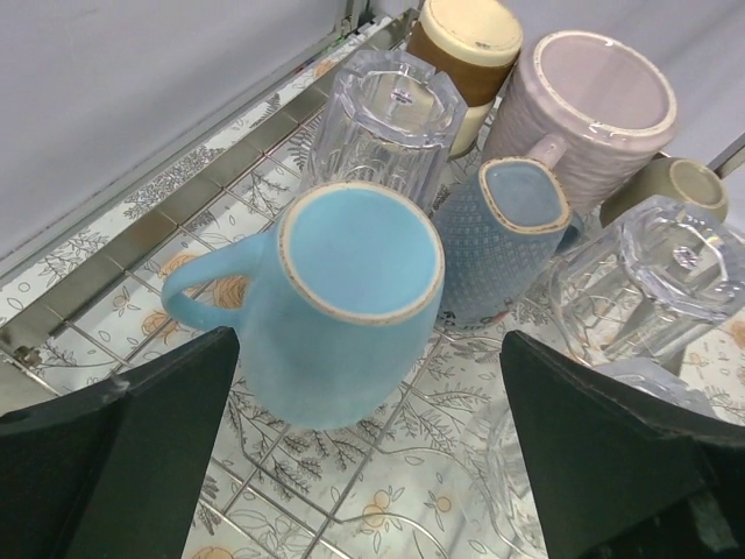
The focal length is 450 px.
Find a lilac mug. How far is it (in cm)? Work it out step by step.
Location: (583, 87)
Opposite edges: (511, 79), (652, 156)
Size in the image = √((652 - 511)² + (156 - 79)²) = 161 px
True size ≈ 9.2 cm
Depth = focal length × true size / size in the image = 450 × 9.2 / 161 = 25.7 cm
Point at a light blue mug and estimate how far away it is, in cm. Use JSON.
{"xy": [334, 319], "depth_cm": 13.8}
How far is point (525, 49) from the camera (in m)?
0.269
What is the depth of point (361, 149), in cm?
21.8
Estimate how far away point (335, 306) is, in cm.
13.9
